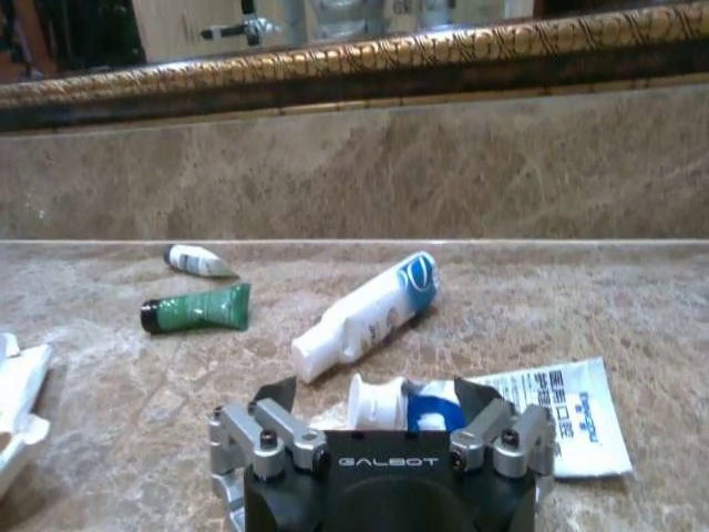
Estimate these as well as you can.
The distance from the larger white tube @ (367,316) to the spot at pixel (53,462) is 227 mm.
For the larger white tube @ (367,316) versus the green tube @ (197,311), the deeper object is the green tube.
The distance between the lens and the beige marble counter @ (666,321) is 298 mm.
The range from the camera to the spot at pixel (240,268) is 444 mm.
